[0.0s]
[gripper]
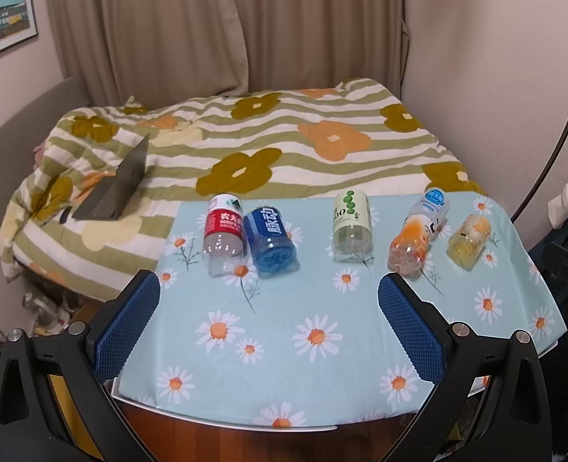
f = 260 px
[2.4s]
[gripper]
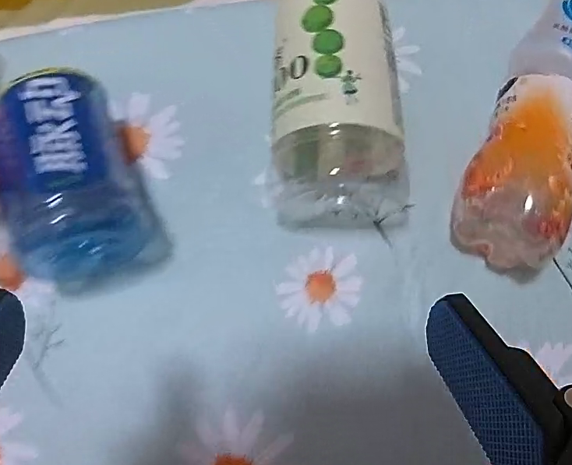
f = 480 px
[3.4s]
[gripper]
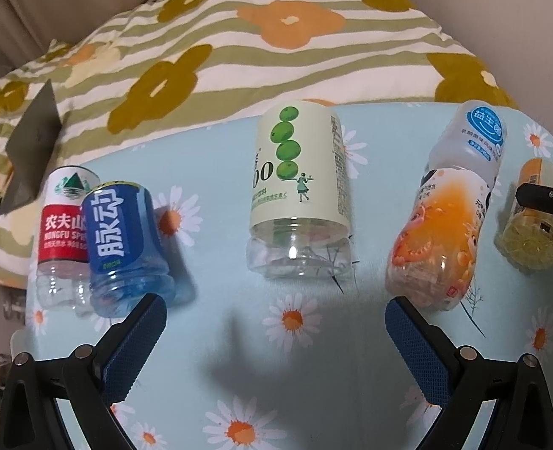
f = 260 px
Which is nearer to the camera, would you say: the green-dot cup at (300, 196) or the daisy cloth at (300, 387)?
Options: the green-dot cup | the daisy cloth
the green-dot cup

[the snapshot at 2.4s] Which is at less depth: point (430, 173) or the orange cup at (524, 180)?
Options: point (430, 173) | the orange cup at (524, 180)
the orange cup at (524, 180)

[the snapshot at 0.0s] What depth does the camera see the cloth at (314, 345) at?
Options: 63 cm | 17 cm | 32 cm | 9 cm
32 cm

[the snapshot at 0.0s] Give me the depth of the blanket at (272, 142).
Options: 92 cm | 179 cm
92 cm

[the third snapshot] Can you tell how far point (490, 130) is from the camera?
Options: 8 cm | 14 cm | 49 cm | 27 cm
14 cm

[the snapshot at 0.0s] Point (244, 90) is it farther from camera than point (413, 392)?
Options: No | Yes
Yes

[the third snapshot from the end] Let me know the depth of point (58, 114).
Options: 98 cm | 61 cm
98 cm

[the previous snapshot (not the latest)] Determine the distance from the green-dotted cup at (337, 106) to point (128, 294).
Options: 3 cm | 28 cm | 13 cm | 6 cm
13 cm

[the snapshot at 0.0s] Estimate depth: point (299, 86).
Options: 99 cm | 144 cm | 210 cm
144 cm

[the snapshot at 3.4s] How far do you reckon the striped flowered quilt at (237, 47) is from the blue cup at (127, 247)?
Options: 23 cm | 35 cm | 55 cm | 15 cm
55 cm

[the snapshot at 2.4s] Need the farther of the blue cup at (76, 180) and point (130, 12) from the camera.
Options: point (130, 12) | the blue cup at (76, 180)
point (130, 12)

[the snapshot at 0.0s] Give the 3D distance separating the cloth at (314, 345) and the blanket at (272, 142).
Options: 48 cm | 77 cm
77 cm

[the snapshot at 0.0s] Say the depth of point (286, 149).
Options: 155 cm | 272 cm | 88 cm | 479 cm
88 cm

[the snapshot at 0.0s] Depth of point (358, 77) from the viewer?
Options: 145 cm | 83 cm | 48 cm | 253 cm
145 cm

